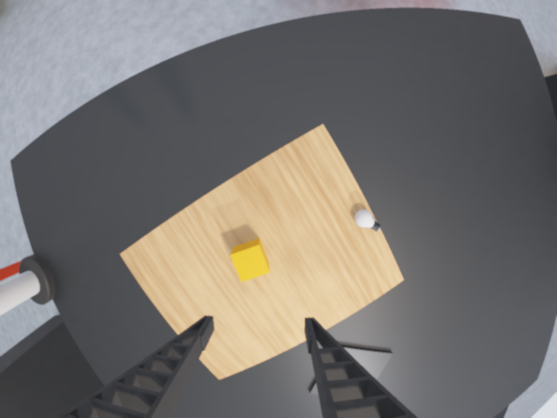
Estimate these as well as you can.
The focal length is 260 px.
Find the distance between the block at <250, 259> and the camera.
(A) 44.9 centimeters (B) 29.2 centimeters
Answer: (B) 29.2 centimeters
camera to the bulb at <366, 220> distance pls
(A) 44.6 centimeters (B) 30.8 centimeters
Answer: (B) 30.8 centimeters
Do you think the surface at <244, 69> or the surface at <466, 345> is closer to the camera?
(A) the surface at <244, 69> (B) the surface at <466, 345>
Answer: (A) the surface at <244, 69>
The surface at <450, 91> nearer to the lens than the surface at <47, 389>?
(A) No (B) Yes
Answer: (B) Yes
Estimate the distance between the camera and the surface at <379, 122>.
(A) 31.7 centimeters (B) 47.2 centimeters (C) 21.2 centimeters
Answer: (A) 31.7 centimeters
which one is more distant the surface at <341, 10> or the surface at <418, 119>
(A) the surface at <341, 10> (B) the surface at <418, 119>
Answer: (A) the surface at <341, 10>
